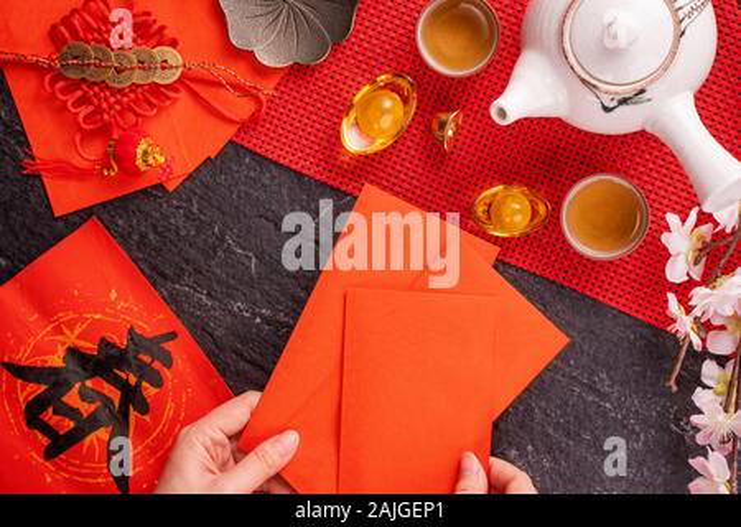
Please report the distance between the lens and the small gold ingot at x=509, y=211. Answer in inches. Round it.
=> Depth: 30 in.
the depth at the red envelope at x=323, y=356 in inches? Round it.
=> The camera is 30 in from the red envelope at x=323, y=356.
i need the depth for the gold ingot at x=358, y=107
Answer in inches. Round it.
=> The camera is 30 in from the gold ingot at x=358, y=107.
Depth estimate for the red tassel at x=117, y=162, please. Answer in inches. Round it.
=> 30 in from the camera.
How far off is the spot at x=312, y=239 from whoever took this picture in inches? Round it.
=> About 30 in.
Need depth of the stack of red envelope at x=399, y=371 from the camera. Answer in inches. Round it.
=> Roughly 30 in from the viewpoint.
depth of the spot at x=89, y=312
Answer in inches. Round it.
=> I'd estimate 31 in.
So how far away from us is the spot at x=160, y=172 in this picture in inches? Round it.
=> Roughly 30 in.
